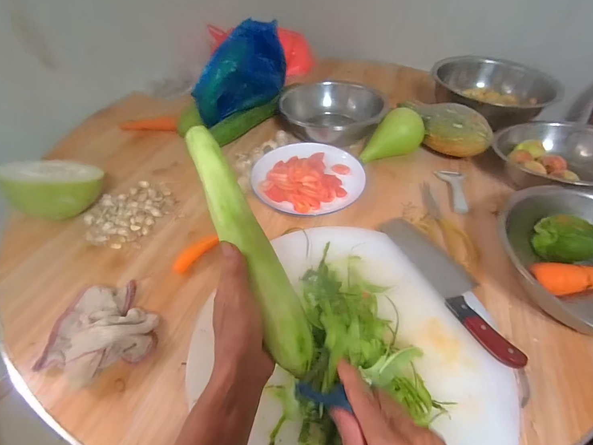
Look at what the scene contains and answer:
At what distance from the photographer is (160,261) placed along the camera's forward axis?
575 millimetres

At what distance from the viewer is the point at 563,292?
0.454 meters

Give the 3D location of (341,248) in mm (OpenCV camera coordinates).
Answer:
(79, 44, 529)

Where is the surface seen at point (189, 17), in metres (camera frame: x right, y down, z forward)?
(-0.351, -0.677, 1.022)

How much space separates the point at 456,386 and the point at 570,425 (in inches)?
5.88

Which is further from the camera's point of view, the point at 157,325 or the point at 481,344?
the point at 157,325

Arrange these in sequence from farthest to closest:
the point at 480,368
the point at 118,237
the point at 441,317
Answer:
the point at 118,237, the point at 441,317, the point at 480,368

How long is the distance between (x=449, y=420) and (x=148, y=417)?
0.367 m

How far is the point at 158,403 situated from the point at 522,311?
21.59 inches

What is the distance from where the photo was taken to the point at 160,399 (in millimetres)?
415

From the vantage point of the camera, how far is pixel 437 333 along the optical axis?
415 millimetres

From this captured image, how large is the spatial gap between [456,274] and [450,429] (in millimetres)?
229

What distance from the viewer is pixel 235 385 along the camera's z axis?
28.7 cm

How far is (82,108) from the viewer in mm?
1007

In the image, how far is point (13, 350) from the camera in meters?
0.461

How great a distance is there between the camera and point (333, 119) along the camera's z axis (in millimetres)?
849

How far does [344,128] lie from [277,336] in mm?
622

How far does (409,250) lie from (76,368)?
20.52 inches

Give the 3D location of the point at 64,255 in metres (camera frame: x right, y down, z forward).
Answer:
(-0.419, 0.060, 0.573)

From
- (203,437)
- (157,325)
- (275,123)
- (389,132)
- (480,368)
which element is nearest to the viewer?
(203,437)

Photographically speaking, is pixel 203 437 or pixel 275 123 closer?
pixel 203 437

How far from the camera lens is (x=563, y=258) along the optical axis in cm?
51.4

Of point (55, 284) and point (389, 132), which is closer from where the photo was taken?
point (55, 284)
